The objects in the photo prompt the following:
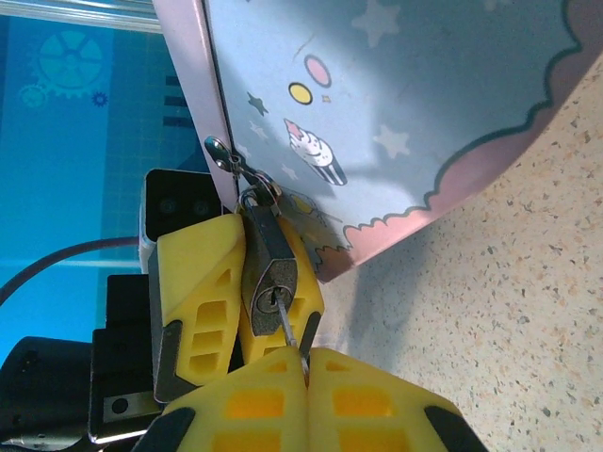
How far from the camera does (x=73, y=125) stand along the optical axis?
28.56 inches

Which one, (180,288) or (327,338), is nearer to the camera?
(180,288)

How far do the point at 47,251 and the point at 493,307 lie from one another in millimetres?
782

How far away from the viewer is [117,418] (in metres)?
0.15

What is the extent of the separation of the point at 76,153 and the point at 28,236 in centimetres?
18.3

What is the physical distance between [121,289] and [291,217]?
9.6 centimetres

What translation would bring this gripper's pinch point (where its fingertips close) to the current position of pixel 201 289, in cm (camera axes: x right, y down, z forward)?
(-3.3, -1.6, 2.2)

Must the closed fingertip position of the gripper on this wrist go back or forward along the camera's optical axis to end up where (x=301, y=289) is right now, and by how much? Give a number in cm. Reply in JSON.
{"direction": "forward", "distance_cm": 3.5}

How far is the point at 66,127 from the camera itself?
2.372ft

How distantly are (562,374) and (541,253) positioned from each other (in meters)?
0.05

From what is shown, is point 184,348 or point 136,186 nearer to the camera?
point 184,348

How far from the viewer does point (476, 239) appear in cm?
19.9

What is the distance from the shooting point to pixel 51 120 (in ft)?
2.36

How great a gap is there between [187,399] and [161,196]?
0.509 feet

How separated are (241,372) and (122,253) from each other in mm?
733

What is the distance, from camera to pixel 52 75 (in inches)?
28.55

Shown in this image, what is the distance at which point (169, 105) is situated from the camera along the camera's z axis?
2.481 ft

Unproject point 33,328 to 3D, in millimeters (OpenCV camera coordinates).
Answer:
(-508, 186, 688)

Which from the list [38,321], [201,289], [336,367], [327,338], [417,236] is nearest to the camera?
[336,367]

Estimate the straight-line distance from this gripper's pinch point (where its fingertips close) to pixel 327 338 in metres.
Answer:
0.46

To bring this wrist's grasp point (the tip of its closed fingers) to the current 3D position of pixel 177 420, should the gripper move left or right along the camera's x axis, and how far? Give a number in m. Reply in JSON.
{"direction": "left", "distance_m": 0.022}

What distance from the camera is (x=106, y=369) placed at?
152 millimetres

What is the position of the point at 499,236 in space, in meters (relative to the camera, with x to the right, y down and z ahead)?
(0.097, 0.003, 0.180)

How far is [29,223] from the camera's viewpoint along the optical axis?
70.0 cm

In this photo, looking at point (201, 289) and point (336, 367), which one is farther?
point (201, 289)

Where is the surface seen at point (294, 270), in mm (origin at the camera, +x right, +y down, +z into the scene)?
(-2, 12, 106)

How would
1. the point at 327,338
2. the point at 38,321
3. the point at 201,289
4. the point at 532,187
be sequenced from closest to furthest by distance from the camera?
the point at 201,289
the point at 532,187
the point at 327,338
the point at 38,321
